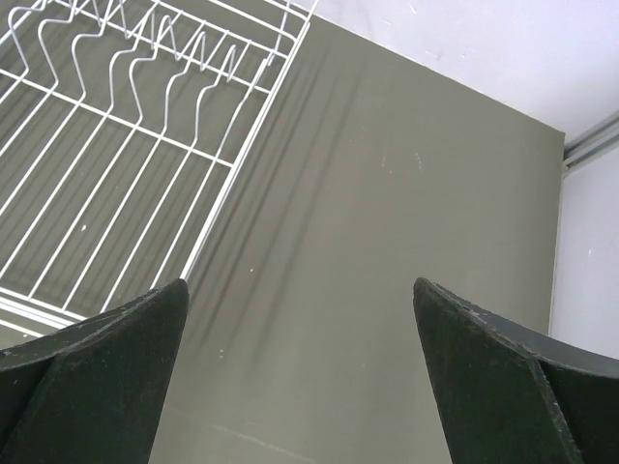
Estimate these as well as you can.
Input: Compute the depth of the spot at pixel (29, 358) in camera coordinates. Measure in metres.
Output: 0.075 metres
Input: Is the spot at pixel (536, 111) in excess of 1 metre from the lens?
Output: No
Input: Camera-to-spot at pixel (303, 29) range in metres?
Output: 0.494 metres
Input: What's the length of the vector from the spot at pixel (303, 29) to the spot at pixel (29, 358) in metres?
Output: 0.515 metres
